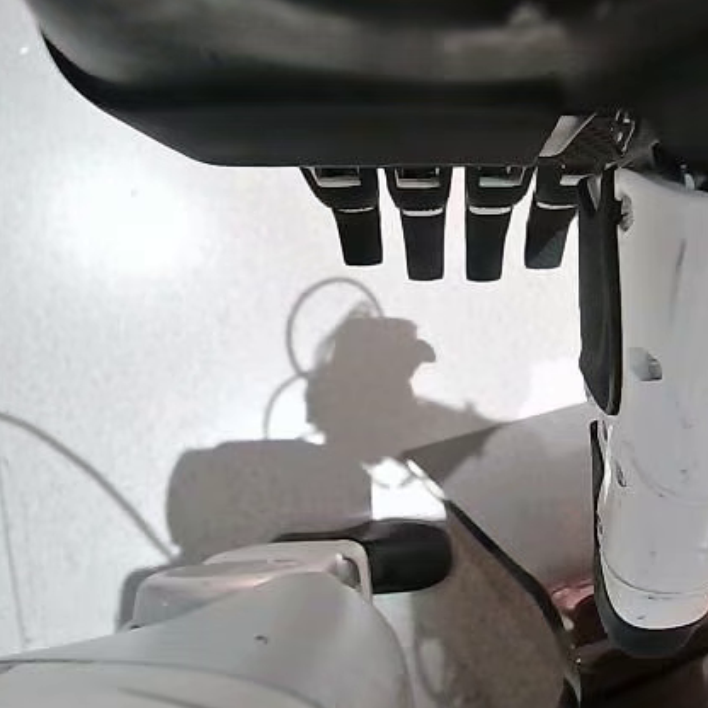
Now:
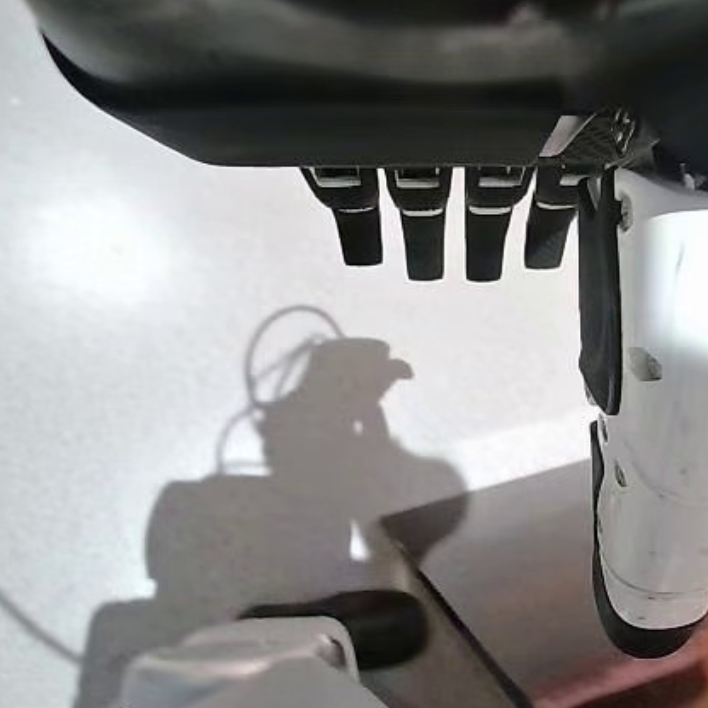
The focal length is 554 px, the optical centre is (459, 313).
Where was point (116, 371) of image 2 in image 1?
[139, 313]
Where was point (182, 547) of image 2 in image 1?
[212, 480]
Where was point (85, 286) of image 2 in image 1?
[104, 230]
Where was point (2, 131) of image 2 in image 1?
[14, 79]
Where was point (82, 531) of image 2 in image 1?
[116, 466]
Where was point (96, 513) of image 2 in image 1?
[128, 448]
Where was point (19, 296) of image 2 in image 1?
[42, 242]
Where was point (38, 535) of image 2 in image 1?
[75, 469]
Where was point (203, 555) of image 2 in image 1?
[232, 488]
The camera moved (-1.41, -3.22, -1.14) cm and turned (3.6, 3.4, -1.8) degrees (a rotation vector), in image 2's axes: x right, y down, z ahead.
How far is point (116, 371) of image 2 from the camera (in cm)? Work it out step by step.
Same point in image 1: (139, 313)
Lens distortion: small
Without the rotation = (139, 313) rotated by (-3.6, -3.4, 1.8) degrees = (93, 338)
Parallax in y = 338 - 371 = -33 px
Pixels from centre = 338 - 313 = 25 px
Depth = (focal length * move down - pixels from centre * move ahead) / parallax = (554 * (-3.22) - 25 * (-1.14)) / (-33) = (-1783.88 - (-28.5)) / (-33) = -1755.38 / (-33) = 53.2 cm
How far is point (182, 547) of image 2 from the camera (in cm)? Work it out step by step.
Same point in image 1: (212, 480)
Lens distortion: small
Without the rotation = (212, 480) rotated by (-3.6, -3.4, 1.8) degrees = (160, 516)
Parallax in y = 516 - 547 = -31 px
Pixels from centre = 516 - 313 = 203 px
Depth = (focal length * move down - pixels from centre * move ahead) / parallax = (554 * (-3.22) - 203 * (-1.14)) / (-31) = (-1783.88 - (-231.42)) / (-31) = -1552.46 / (-31) = 50.1 cm
